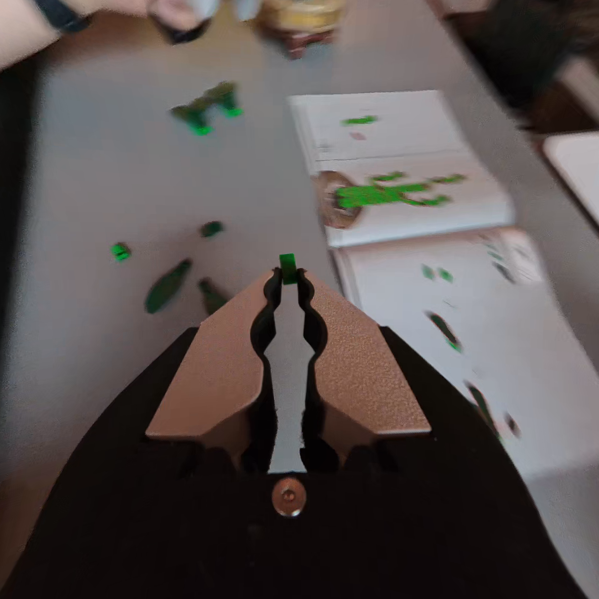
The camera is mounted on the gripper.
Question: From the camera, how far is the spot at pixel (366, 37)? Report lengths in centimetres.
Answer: 37.1 centimetres.

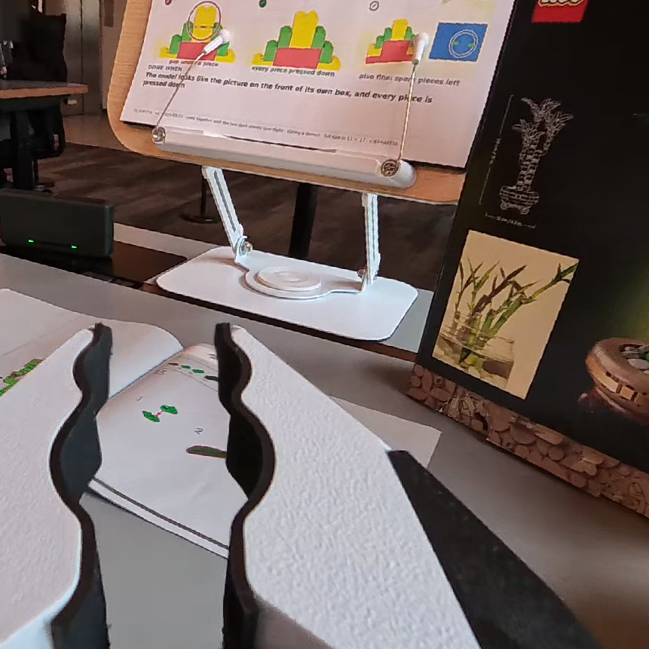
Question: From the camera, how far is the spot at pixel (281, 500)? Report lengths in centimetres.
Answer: 8.4 centimetres.

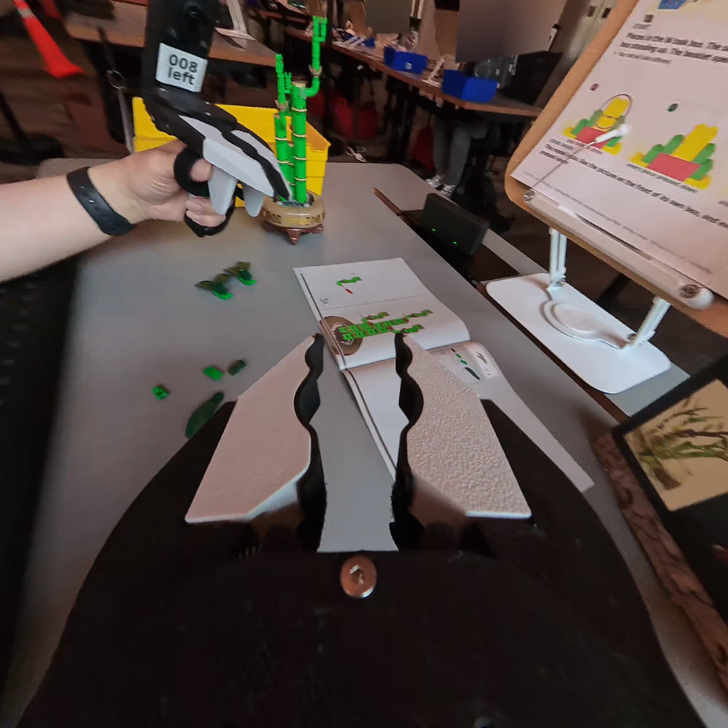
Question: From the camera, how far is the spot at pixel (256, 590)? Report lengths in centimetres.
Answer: 4.9 centimetres.

